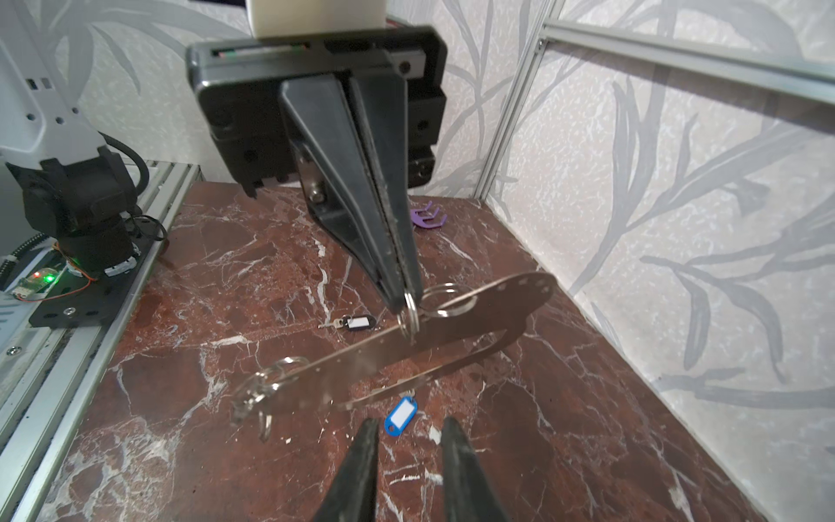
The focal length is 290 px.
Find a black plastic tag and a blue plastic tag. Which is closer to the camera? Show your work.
Black plastic tag: pixel (357, 322), depth ≈ 42.3 cm
Blue plastic tag: pixel (400, 416), depth ≈ 34.0 cm
Depths: 34.0 < 42.3
Answer: blue plastic tag
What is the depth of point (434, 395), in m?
0.370
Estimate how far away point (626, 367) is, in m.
0.480
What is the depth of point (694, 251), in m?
0.442
